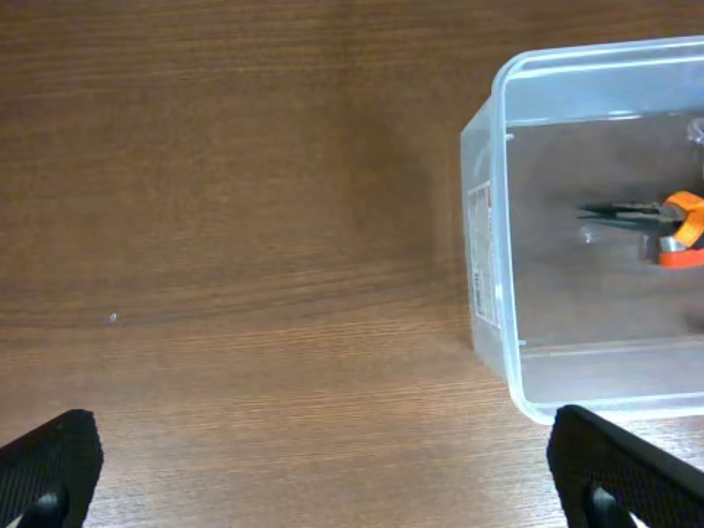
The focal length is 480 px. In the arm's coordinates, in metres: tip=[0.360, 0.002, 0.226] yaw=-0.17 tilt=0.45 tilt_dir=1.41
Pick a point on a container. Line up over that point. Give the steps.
Container: at (588, 317)
Spot straight below the gripper: (328, 313)
Gap right in the image ~ 0.182 m
Gap up in the image ~ -0.002 m
Image right, in the arm's axes = (cos(yaw), sin(yaw)) = (cos(-0.17), sin(-0.17)) = (0.986, -0.169)
Image up, in the arm's axes = (-sin(yaw), cos(yaw)) = (0.169, 0.986)
Move = gap right * image right + gap up * image up = 0.182 * (0.986, -0.169) + (-0.002) * (0.169, 0.986) = (0.179, -0.033) m
Goal = tip + move = (0.360, 0.002) + (0.179, -0.033) = (0.539, -0.031) m
Length of the move = sqrt(0.179**2 + (-0.033)**2) = 0.182 m
Lined up already (within 0.02 m)? 0.182 >= 0.02, so no
